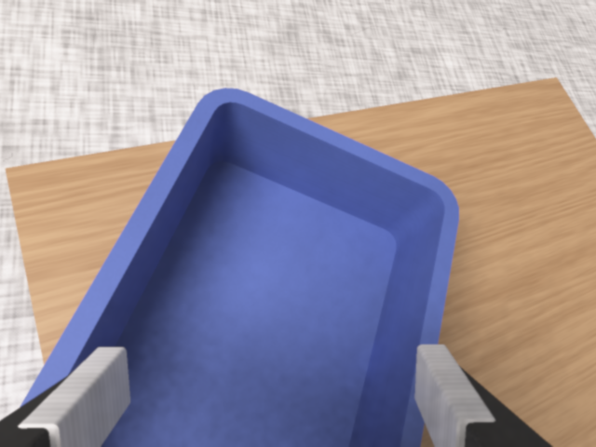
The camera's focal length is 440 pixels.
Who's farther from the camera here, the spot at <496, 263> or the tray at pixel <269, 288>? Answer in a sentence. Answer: The spot at <496, 263> sits farther back.
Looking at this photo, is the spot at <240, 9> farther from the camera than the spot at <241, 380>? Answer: yes
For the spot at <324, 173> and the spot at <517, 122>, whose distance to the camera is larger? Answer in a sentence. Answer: The spot at <517, 122>, it's more distant.
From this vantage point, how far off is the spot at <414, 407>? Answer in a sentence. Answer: It's 14.3 centimeters away.
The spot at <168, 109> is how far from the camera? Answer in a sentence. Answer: I'd estimate 22.1 centimeters.
